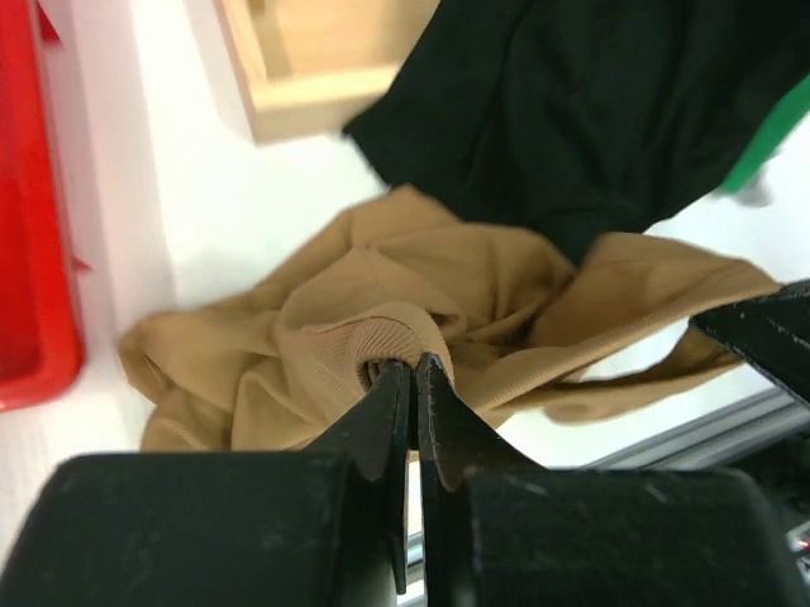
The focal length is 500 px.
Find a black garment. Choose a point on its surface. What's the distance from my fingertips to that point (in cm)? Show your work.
Where the fingertips would meet: at (414, 367), depth ~ 14.9 cm
Black garment: at (572, 120), depth ~ 35.3 cm
Forward = object depth - fingertip depth = 35.3 - 14.9 = 20.4 cm
Right of the fingertips ~ 11.5 cm
Down from the fingertips ~ -15.1 cm
Distance = sqrt(forward**2 + right**2 + down**2) = sqrt(20.4**2 + 11.5**2 + (-15.1)**2) = 27.9 cm
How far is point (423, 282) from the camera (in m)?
0.298
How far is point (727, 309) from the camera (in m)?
0.252
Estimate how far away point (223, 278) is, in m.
0.319
